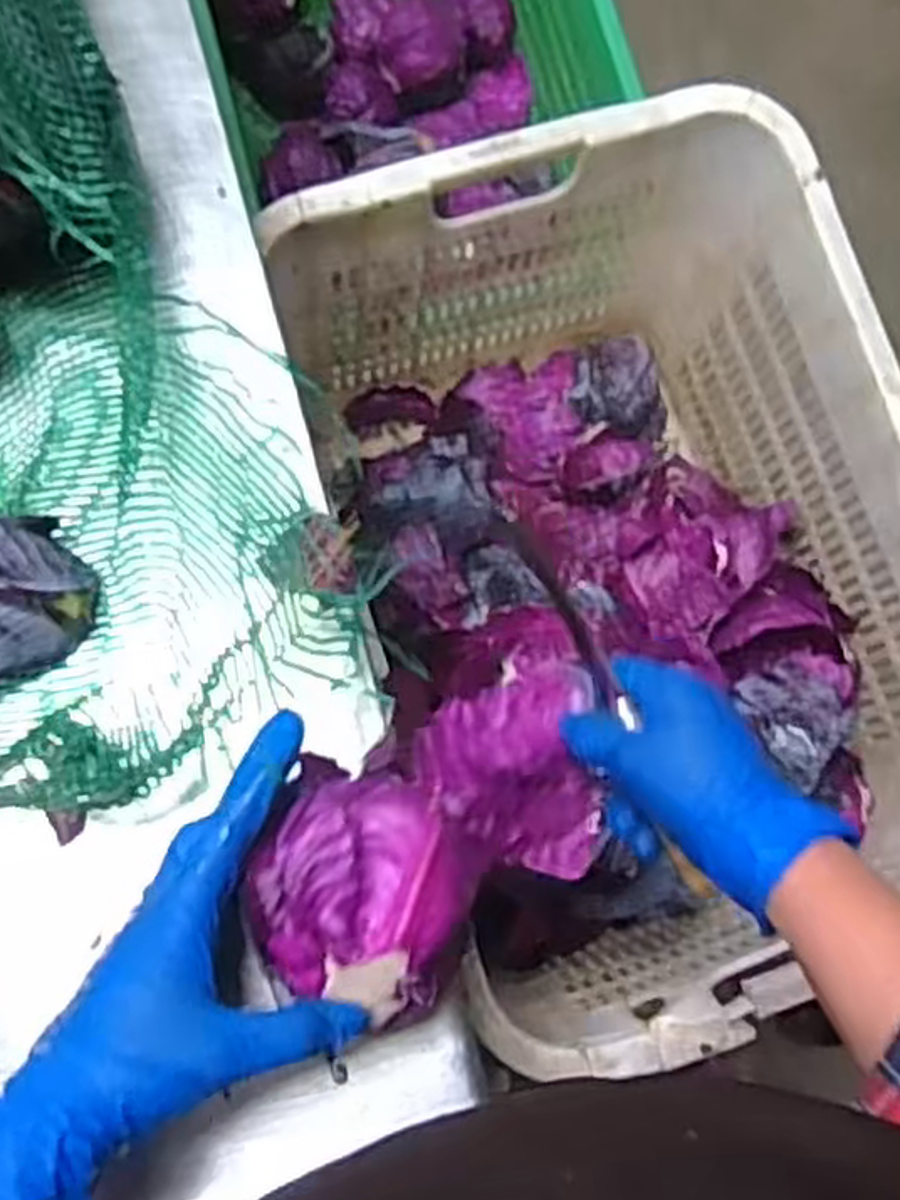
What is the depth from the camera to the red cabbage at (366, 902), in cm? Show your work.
Opposite edges: (394, 769), (312, 998)
Actual size across the view ≈ 9.5 cm
Size in pixels = √((394 - 312)² + (998 - 769)²) = 243 px
Focal length ≈ 1140 px
Depth = focal length × actual size / size in pixels = 1140 × 9.5 / 243 = 44.6 cm
